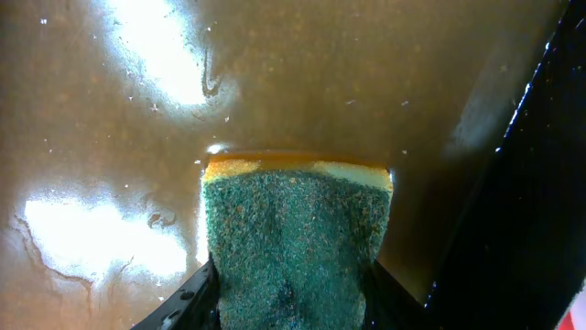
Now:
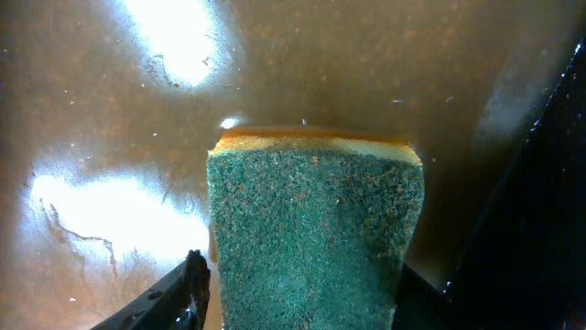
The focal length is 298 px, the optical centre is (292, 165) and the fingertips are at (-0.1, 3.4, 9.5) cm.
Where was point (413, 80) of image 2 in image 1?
[386, 105]
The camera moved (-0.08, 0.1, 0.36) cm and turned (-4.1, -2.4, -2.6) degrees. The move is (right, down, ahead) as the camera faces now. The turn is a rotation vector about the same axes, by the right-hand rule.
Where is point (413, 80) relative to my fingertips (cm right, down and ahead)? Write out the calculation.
In image 1: (386, 105)
Lens distortion: small
Corrected for the turn = (386, 105) rotated by (4.1, 2.4, 2.6) degrees = (405, 86)
Shift in x = 405 - 413 = -8 px, too small to triangulate
Depth: about 9.3 cm
Right of the camera = (x - centre x) * depth / focal length = (413 - 292) * 9.3 / 298 = 3.8 cm
Down from the camera = (y - centre y) * depth / focal length = (80 - 165) * 9.3 / 298 = -2.7 cm
Offset = (right, down, depth) - fingertips = (3.8, -2.7, 9.3) - (-0.1, 3.4, 9.5) = (3.9, -6.1, -0.2) cm
Would closing now pinch that exact spot? no
